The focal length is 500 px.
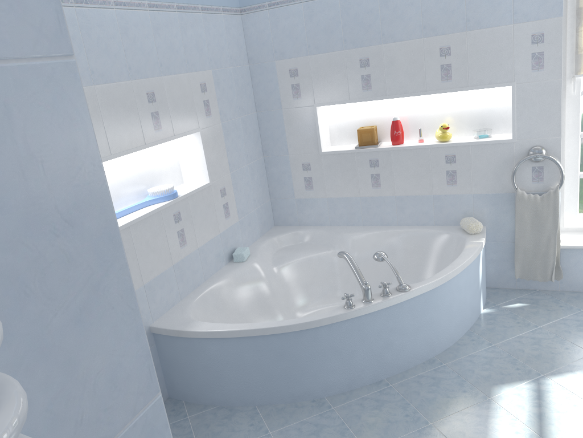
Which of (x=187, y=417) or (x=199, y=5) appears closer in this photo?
(x=187, y=417)

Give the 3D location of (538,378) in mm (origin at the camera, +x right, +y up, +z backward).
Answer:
(1214, -784, -2478)

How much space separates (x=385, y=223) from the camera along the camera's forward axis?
3589 mm

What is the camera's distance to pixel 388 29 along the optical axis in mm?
3158

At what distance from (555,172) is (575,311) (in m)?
0.84

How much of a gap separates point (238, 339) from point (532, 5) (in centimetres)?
242

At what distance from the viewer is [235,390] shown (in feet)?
8.47

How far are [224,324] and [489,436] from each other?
130cm

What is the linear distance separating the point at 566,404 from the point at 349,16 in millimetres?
2489

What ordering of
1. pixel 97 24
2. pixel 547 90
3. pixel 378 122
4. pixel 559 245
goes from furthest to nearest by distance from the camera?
pixel 378 122 → pixel 559 245 → pixel 547 90 → pixel 97 24

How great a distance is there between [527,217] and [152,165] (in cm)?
230

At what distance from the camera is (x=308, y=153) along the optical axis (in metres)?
3.65

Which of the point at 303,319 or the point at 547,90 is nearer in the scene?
the point at 303,319

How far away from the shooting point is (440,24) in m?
3.03

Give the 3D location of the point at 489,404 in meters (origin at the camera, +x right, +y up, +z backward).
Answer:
(0.92, -0.86, -2.36)

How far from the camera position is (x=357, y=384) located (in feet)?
8.54

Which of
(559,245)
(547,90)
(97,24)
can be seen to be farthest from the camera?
(559,245)

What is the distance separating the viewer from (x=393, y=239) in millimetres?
3479

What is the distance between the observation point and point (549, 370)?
2523 millimetres

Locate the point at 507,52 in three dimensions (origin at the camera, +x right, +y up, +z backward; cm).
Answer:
(126, 97, -294)

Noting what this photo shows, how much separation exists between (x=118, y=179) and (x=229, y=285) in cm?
93

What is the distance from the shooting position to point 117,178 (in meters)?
2.69

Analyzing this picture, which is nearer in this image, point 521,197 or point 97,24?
point 97,24
